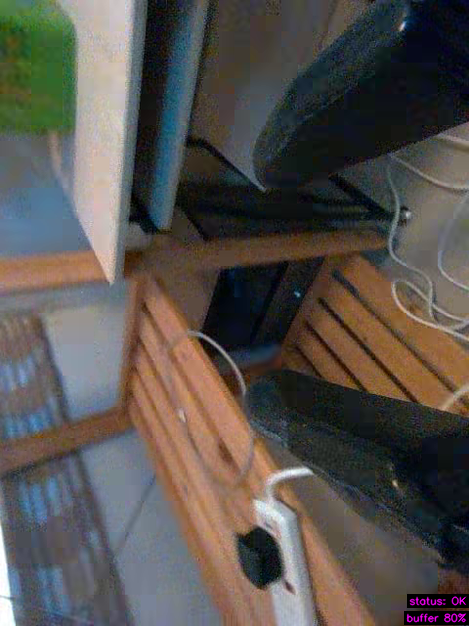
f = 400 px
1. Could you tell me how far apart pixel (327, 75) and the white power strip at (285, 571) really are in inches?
18
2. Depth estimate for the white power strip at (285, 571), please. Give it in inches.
16
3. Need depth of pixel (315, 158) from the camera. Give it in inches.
4
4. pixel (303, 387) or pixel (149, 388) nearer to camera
pixel (303, 387)
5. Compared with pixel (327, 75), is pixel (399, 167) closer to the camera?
no
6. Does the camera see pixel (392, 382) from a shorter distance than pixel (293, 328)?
yes
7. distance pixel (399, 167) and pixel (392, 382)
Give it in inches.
19
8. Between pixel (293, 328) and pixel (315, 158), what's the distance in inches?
39
